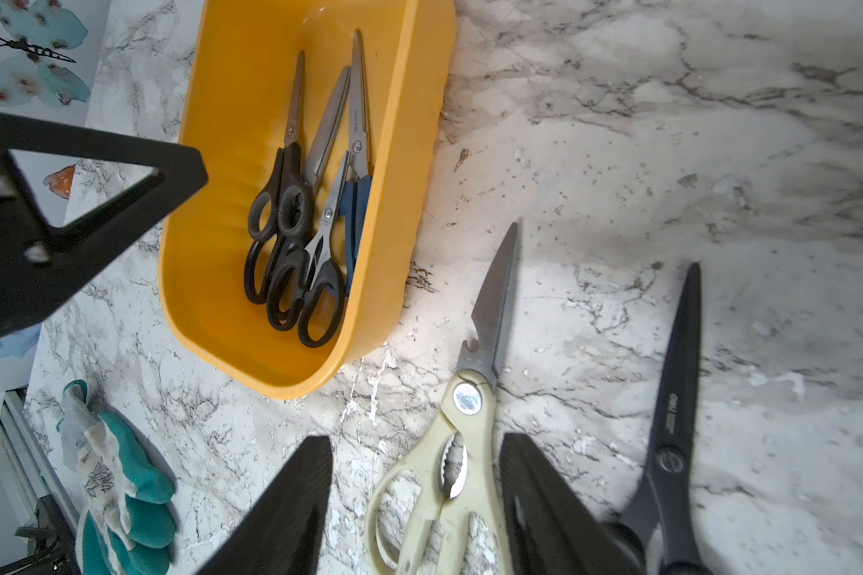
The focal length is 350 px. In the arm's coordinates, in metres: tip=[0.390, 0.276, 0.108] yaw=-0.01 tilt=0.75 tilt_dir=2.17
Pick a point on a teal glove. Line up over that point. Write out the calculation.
Teal glove: at (127, 525)
Spot straight below the gripper: (494, 389)
Error right in the image ~ -0.311 m
Error up in the image ~ -0.136 m
Image right, in the arm's axes = (cos(yaw), sin(yaw)) = (cos(-0.01), sin(-0.01)) = (1.000, -0.010)
Image up, in the arm's axes = (-sin(yaw), cos(yaw)) = (0.010, 1.000)
Move = error right * image right + error up * image up = -0.311 * (1.000, -0.010) + (-0.136) * (0.010, 1.000) = (-0.312, -0.133) m
Goal = tip + move = (0.390, 0.276) + (-0.312, -0.133) = (0.078, 0.143) m
Length of the move = sqrt((-0.312)**2 + (-0.133)**2) = 0.339 m
Already lined up (within 0.02 m)? 0.339 >= 0.02, so no
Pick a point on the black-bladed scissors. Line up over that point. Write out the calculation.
Black-bladed scissors: at (660, 503)
Spot straight below the gripper: (494, 389)
Error right in the image ~ 0.066 m
Error up in the image ~ -0.035 m
Image right, in the arm's axes = (cos(yaw), sin(yaw)) = (cos(-0.01), sin(-0.01)) = (1.000, -0.010)
Image up, in the arm's axes = (-sin(yaw), cos(yaw)) = (0.010, 1.000)
Move = error right * image right + error up * image up = 0.066 * (1.000, -0.010) + (-0.035) * (0.010, 1.000) = (0.066, -0.036) m
Goal = tip + move = (0.390, 0.276) + (0.066, -0.036) = (0.456, 0.240) m
Length of the move = sqrt(0.066**2 + (-0.036)**2) = 0.075 m
Already lined up (within 0.02 m)? 0.075 >= 0.02, so no
